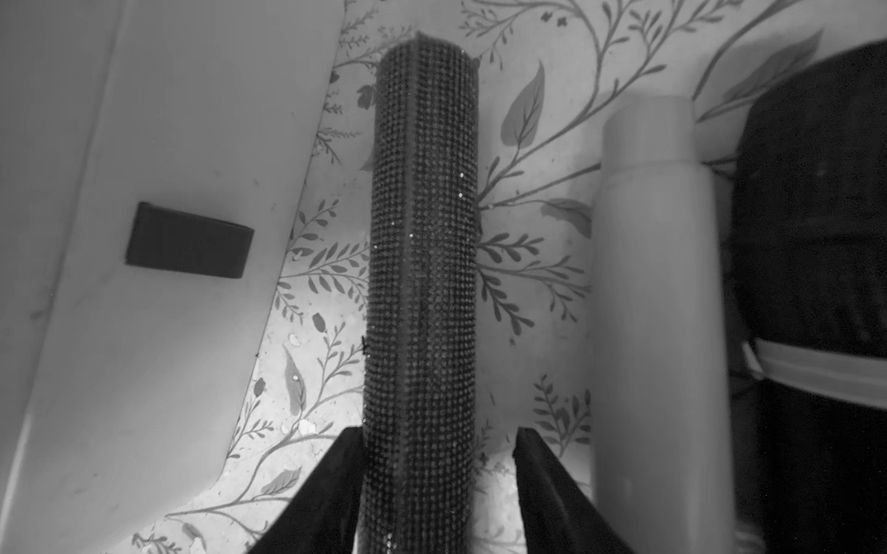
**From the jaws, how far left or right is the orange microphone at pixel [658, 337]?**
I'd say 57 mm to the right.

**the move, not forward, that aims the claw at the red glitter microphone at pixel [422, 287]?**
It needs 6 mm to the left and 42 mm up.

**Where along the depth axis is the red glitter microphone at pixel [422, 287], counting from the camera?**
It's roughly 94 mm from the lens.

